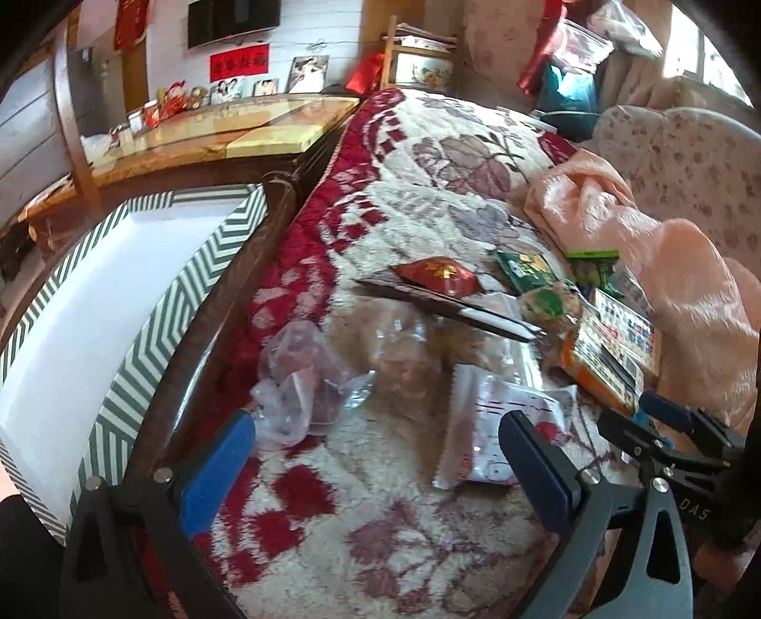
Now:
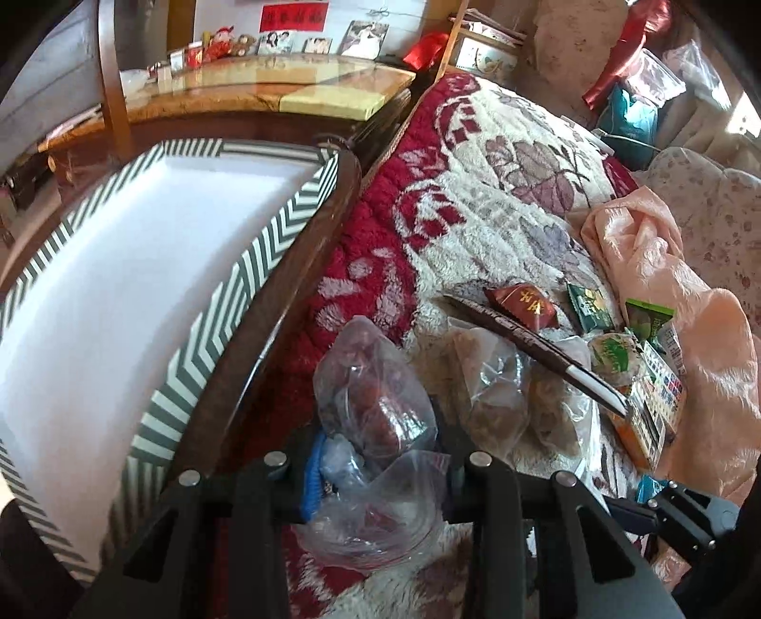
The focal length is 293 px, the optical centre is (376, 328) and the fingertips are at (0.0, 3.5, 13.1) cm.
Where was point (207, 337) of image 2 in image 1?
[156, 338]
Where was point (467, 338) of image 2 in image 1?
[366, 308]
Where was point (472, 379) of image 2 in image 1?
[372, 341]
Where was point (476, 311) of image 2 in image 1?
[378, 285]
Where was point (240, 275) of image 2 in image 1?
[180, 289]
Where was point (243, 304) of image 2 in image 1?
[188, 313]
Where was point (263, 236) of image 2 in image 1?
[196, 259]
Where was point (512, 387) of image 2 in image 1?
[413, 341]
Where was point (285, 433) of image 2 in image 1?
[230, 411]
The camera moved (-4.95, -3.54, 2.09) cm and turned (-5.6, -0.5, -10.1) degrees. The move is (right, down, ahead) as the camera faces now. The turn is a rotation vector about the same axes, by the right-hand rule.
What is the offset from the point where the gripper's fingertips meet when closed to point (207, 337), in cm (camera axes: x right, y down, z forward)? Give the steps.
Match in image 1: (156, 338)
Lens distortion: too large to triangulate
Depth ~ 11.8 cm
Right of the camera ~ -7.7 cm
Down from the camera ~ 0.4 cm
Offset = (right, down, depth) - fingertips = (-7.7, 0.4, 11.8) - (0.0, 3.5, 13.1) = (-7.7, -3.1, -1.3) cm
Would the fingertips close on that exact spot? no
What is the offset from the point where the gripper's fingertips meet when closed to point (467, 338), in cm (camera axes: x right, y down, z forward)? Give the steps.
Match in image 1: (366, 308)
Lens distortion: small
Corrected for the turn = (366, 308) rotated by (5.6, 0.5, 10.1) degrees = (375, 278)
Shift in x = 375 - 467 = -92 px
Pixels from centre = 375 - 376 = -1 px
Depth = (focal length * move right - pixels from centre * move ahead) / shift = (293 * (-4.95) - (-1) * 2.09) / (-92) = (-1450.35 - (-2.09)) / (-92) = -1448.26 / (-92) = 15.7 cm
Right of the camera ~ 5.1 cm
Down from the camera ~ 0.5 cm
Offset = (right, down, depth) - fingertips = (5.1, 0.5, 15.7) - (0.0, 3.5, 13.1) = (5.1, -3.0, 2.6) cm
Would the fingertips close on that exact spot? no
